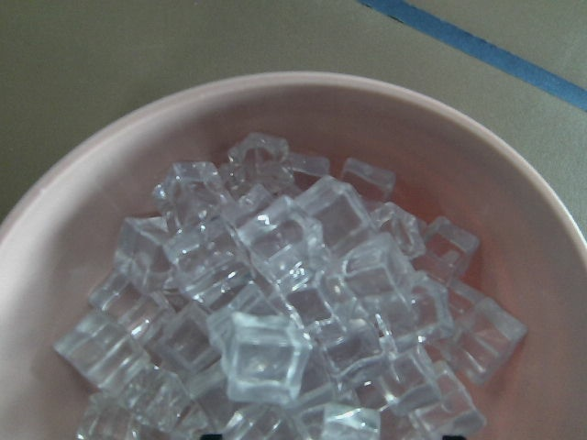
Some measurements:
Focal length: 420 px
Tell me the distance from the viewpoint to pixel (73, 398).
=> 16.4 centimetres from the camera.
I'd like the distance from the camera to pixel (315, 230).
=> I'd estimate 14.7 centimetres.
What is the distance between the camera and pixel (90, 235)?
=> 15.1 centimetres.
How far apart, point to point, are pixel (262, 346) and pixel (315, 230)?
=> 4.3 centimetres
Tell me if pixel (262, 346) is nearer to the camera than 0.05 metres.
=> No
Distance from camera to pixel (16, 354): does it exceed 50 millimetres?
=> Yes
